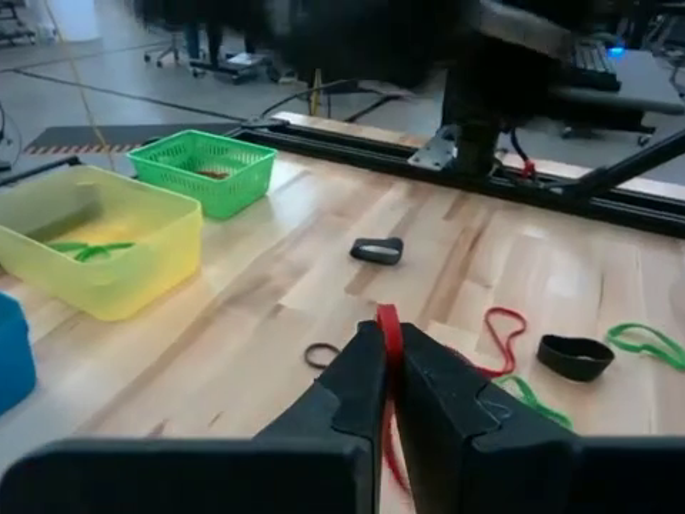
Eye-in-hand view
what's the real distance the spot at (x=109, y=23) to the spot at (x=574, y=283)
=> Approximately 6490 mm.
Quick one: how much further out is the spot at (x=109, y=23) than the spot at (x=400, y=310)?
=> It's 5070 mm farther away.
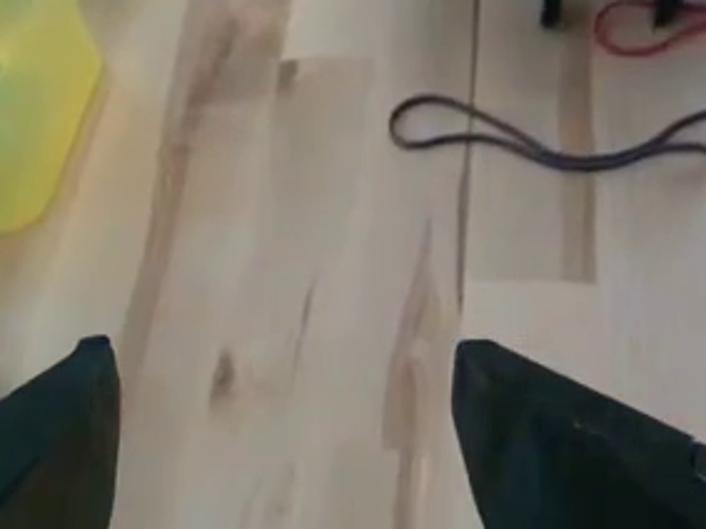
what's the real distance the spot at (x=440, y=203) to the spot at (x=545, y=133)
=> Approximately 48 mm.
